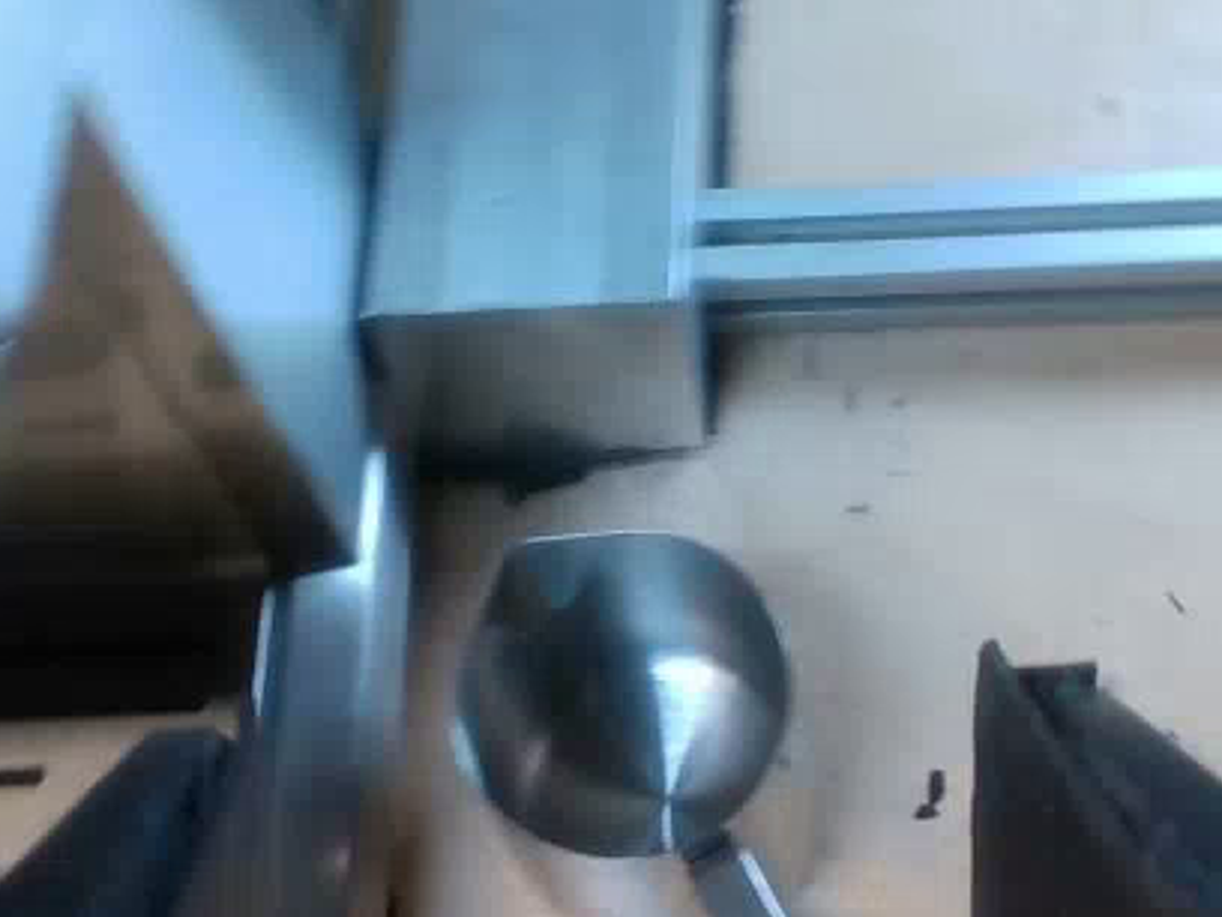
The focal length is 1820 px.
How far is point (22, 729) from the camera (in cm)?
43.5
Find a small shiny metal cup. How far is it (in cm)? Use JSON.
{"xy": [627, 675], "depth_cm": 42.6}
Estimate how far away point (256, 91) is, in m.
0.389
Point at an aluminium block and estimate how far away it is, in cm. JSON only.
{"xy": [537, 70], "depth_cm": 47.2}
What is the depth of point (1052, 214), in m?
0.483
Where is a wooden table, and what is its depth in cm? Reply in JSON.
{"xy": [1151, 549], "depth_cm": 46.8}
